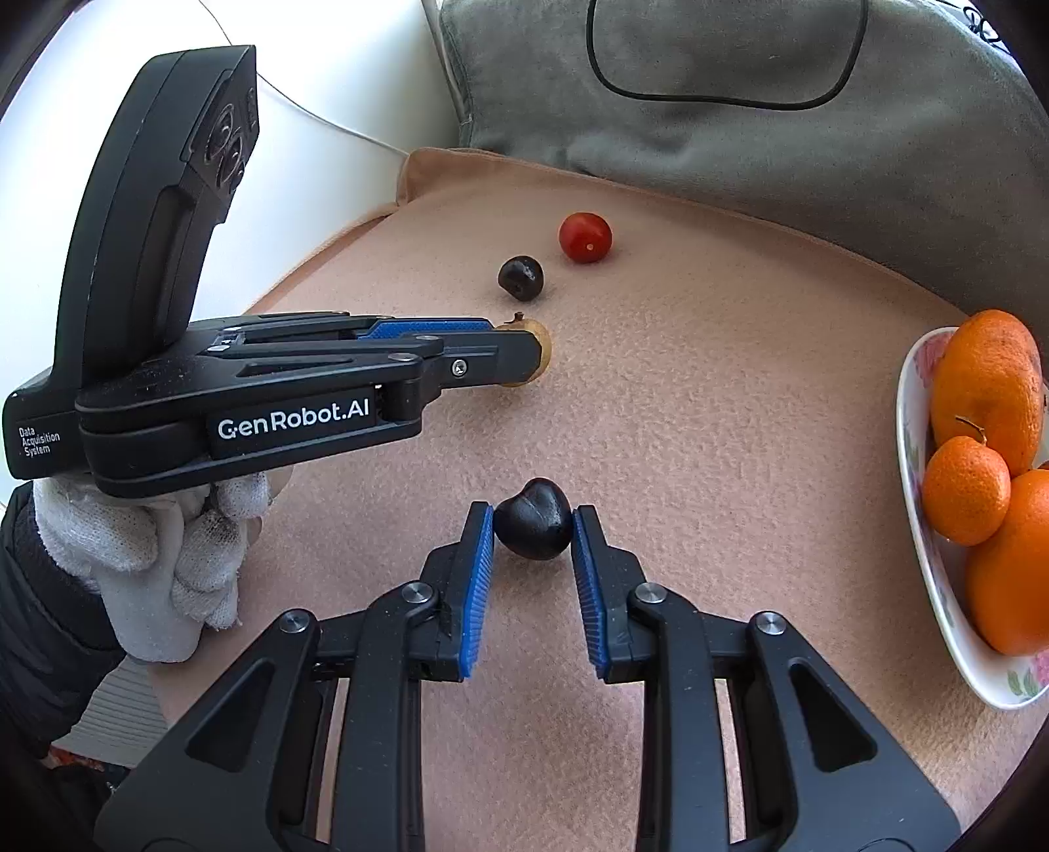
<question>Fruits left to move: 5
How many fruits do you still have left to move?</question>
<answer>5 fruits</answer>
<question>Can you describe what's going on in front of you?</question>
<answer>A gripper holds a shiny dark fruit over a tan cloth while a gloved hand uses a second gripper on a yellowish-brown round object, with a plate of orange fruits to the right.</answer>
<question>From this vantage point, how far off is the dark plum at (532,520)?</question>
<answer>About 0.12m</answer>
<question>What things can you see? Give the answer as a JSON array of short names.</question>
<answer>["black gripper with blue pads", "second black gripper held by hand", "white glove", "dark round fruits", "small red tomato", "yellowish-brown round fruit", "plate of orange fruits", "tan cloth", "grey fabric", "black cable"]</answer>
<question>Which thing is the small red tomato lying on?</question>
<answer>The tan cloth</answer>
